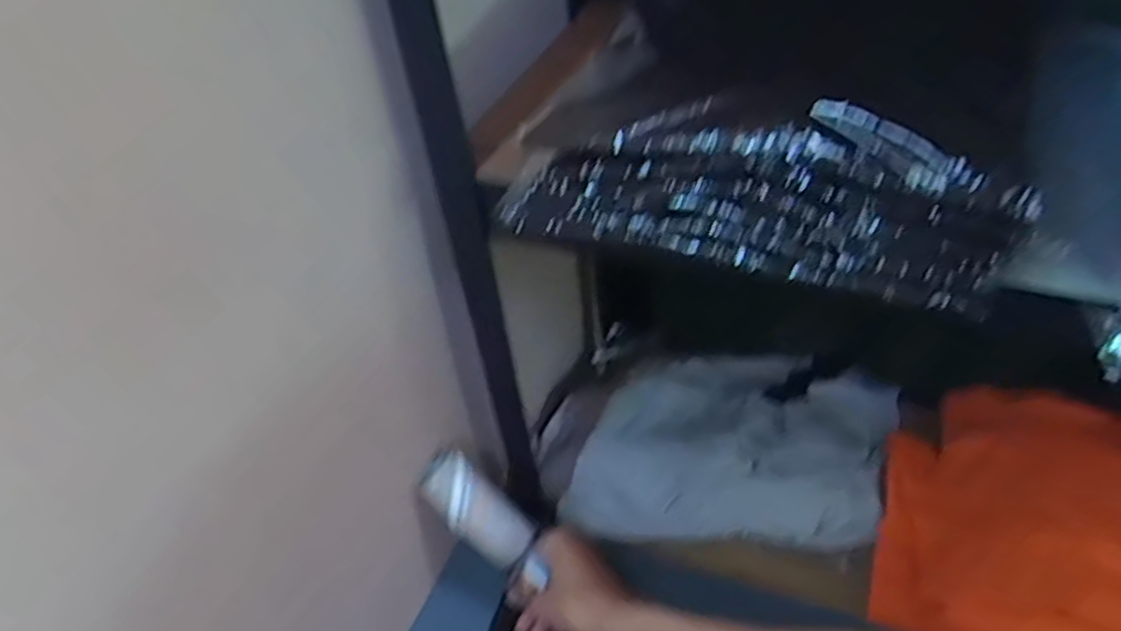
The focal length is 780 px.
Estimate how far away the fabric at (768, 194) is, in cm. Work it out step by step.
Endpoints: (556, 152), (1028, 239)
Physical span ≈ 25.2 cm
Span in pixels = √((1028 - 556)² + (239 - 152)²) = 480 px
Depth = focal length × physical span / span in pixels = 780 × 25.2 / 480 = 41.0 cm
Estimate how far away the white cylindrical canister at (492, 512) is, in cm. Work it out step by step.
Endpoints: (428, 463), (547, 583)
Physical span ≈ 14.7 cm
Span in pixels = √((547 - 428)² + (583 - 463)²) = 169 px
Depth = focal length × physical span / span in pixels = 780 × 14.7 / 169 = 67.8 cm
